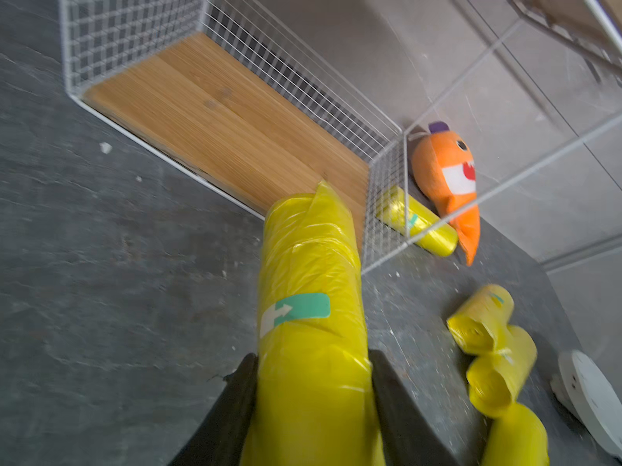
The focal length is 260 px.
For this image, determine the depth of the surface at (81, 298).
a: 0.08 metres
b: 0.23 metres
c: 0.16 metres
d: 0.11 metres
c
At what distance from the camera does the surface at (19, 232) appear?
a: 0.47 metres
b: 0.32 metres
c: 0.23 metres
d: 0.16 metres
d
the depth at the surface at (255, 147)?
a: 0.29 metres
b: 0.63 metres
a
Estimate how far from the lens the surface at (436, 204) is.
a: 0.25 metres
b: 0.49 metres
b
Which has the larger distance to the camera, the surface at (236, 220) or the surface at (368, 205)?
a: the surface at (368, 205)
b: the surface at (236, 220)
a
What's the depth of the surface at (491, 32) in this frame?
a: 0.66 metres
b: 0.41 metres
b
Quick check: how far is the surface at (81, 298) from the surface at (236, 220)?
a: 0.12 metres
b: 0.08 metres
a
